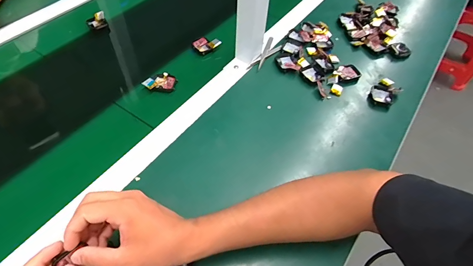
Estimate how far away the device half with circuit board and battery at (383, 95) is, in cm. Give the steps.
Edges: (392, 80), (373, 105)
Physical size ~ 5.7 cm
Size in the image = sqrt((392 - 373)**2 + (105 - 80)**2) = 31 px
Focal length ~ 300 px
Depth = focal length * physical size / size in the image = 300 * 5.7 / 31 = 55.2 cm
